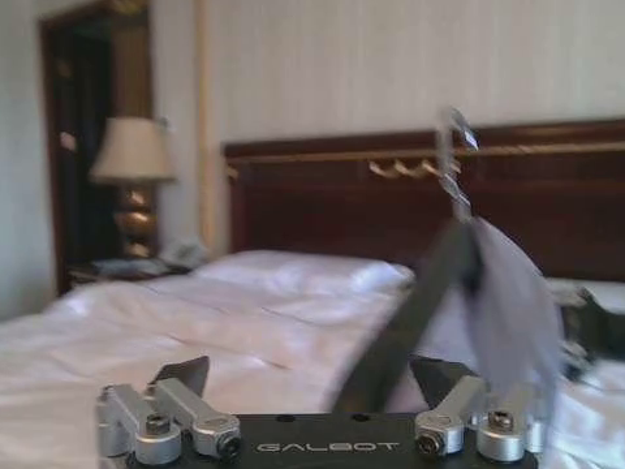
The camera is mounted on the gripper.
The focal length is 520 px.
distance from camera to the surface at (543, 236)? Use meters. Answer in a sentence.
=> The distance from the camera to the surface at (543, 236) is 1.825 m.
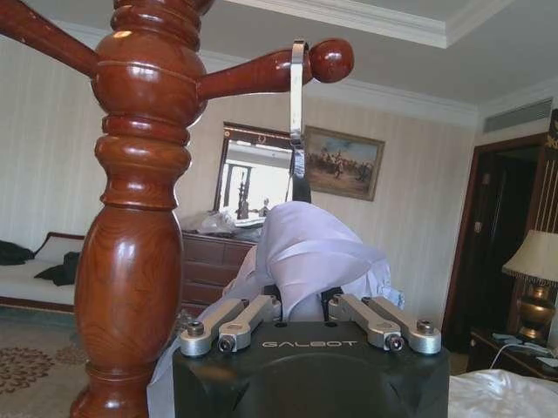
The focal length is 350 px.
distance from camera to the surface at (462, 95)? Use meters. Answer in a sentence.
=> The distance from the camera to the surface at (462, 95) is 3.307 m.
